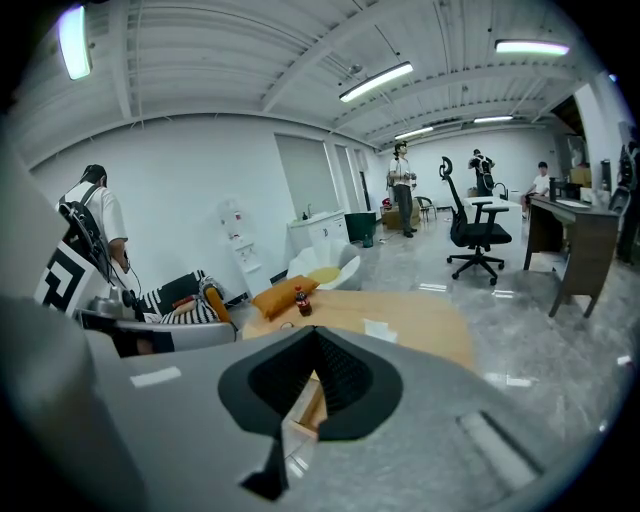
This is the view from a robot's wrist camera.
| deeper of point 403,313 and point 363,293 | point 363,293 |
| point 445,183 distance to camera | 338.7 centimeters |
| range to point 299,304 | 66.9 centimeters |
| point 427,151 to point 279,284 straight line | 542.7 centimeters |
| closer to camera (point 408,237 vs point 279,284) | point 279,284 |
| sensor-to-point 427,151 distance | 341.9 centimeters |
